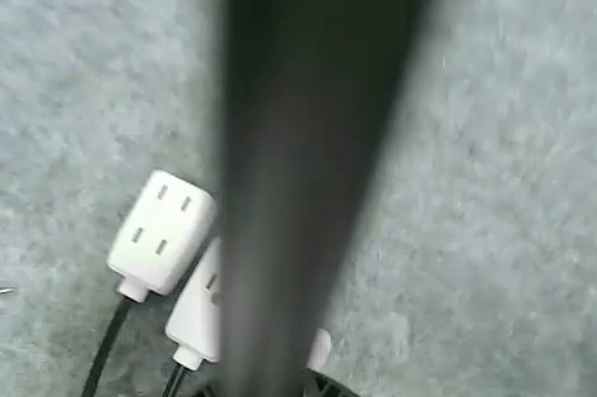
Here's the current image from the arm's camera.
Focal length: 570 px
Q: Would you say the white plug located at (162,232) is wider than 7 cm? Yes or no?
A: No.
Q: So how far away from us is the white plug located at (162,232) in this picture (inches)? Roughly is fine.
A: It's 10 in away.
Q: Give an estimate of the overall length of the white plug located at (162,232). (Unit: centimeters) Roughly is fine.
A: My estimate is 6 cm.
